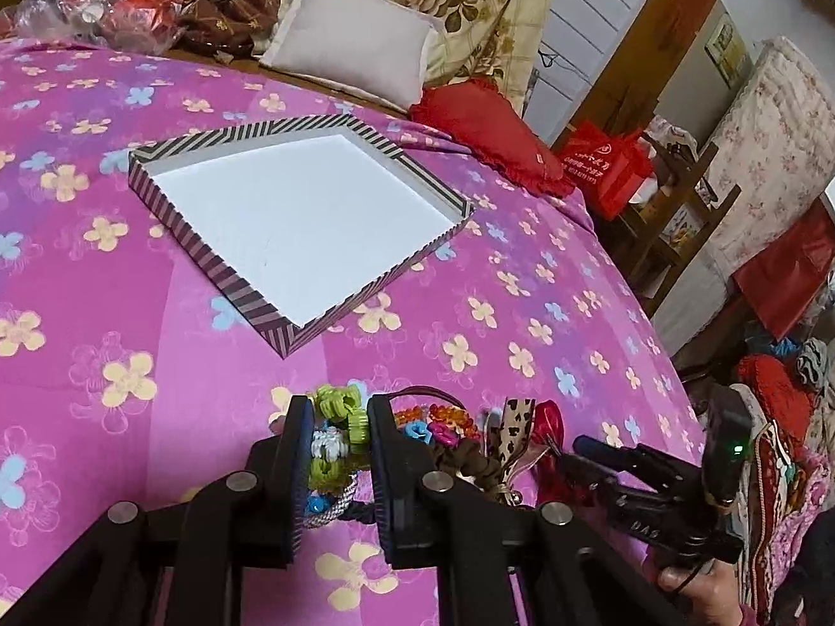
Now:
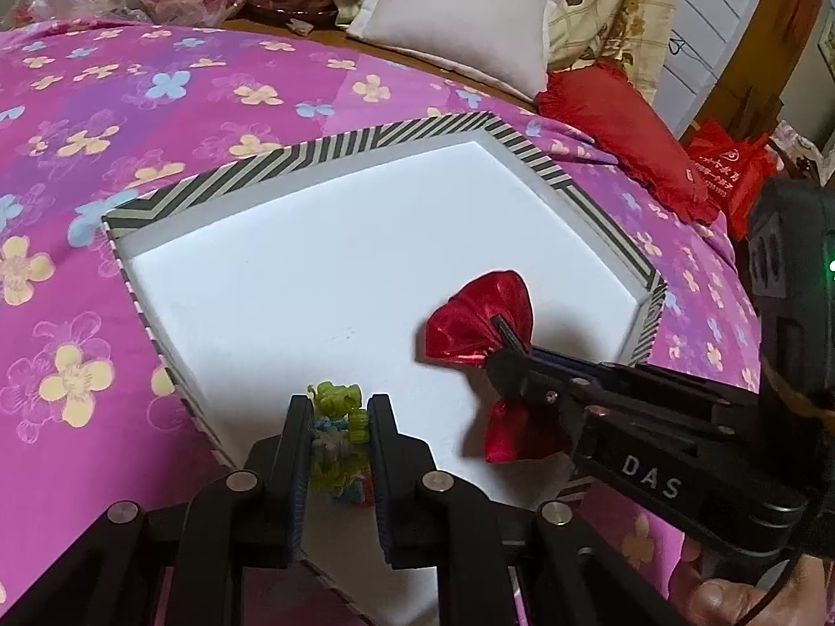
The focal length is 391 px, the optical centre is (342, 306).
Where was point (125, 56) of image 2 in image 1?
[101, 73]
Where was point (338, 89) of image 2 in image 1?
[249, 103]
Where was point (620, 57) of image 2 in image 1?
[491, 72]
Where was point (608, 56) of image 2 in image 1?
[480, 72]
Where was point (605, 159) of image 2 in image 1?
[457, 149]
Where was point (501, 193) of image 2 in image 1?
[354, 162]
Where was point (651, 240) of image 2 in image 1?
[488, 199]
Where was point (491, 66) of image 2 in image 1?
[373, 86]
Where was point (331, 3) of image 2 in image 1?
[249, 38]
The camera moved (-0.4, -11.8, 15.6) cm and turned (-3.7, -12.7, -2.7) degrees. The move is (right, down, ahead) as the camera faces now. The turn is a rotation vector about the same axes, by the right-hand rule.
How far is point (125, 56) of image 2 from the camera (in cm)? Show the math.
Match in image 1: (101, 73)
Lens distortion: too large to triangulate
Estimated depth ≈ 32.6 cm
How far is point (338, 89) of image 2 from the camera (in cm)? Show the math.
Match in image 1: (249, 103)
Lens distortion: too large to triangulate
Estimated depth ≈ 34.9 cm
